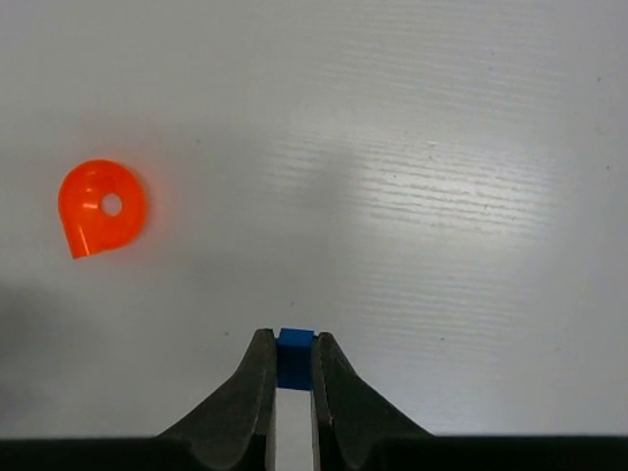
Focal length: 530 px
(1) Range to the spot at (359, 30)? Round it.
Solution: 0.28 metres.
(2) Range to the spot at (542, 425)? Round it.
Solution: 0.30 metres.
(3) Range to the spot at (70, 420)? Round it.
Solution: 0.31 metres.
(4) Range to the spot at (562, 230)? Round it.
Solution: 0.29 metres.
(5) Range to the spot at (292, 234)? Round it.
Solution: 0.29 metres.
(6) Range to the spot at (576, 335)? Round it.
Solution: 0.29 metres.
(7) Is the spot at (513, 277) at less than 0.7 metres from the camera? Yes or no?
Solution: Yes.
